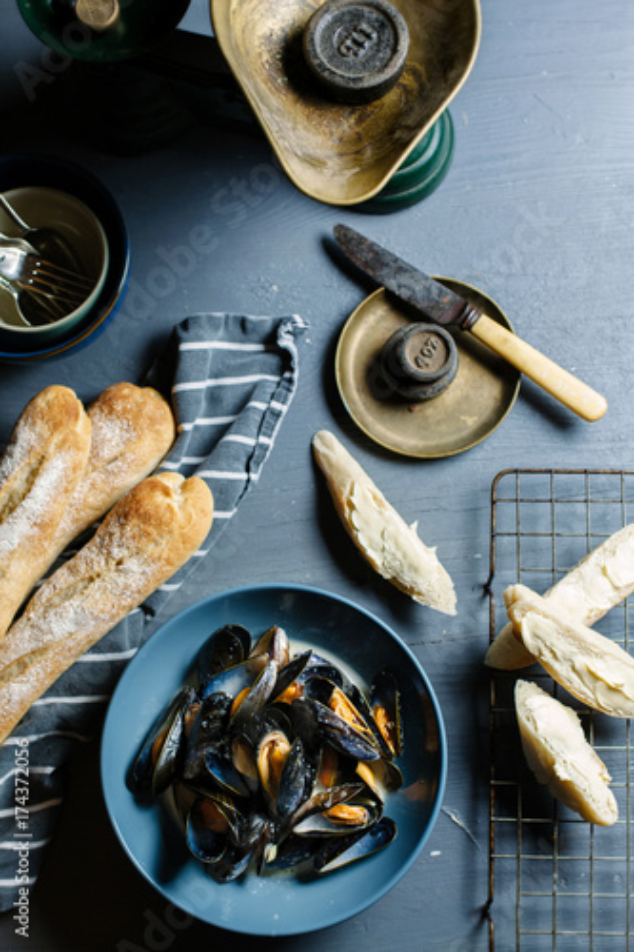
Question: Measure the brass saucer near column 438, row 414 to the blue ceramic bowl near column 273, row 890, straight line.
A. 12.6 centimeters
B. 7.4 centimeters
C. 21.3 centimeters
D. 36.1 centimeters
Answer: D

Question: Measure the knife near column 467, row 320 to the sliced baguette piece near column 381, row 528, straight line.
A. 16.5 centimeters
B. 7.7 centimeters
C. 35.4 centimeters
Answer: A

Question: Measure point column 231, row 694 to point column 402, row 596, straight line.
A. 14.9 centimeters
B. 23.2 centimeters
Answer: A

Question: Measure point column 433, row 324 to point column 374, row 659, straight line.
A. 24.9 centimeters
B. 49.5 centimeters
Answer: A

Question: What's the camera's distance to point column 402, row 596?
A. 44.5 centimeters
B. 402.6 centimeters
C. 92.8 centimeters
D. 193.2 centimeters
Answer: C

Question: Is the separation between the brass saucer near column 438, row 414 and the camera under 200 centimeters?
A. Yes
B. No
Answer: A

